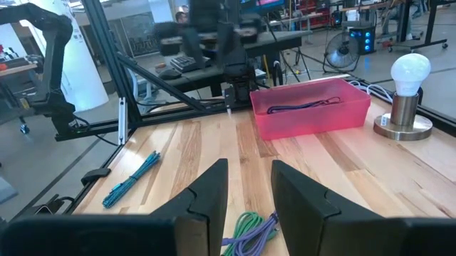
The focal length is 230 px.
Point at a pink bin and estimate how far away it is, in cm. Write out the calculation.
Position in the image: (343, 116)
Endpoints: (255, 116), (369, 98)
Span in the image = sqrt((369 - 255)^2 + (116 - 98)^2) = 115 px
Real span ≈ 24.0 cm
Distance = focal length * real span / span in the image = 230 * 24.0 / 115 = 48.0 cm
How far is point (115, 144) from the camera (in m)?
0.669
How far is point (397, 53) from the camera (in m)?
3.819
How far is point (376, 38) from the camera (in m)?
3.904
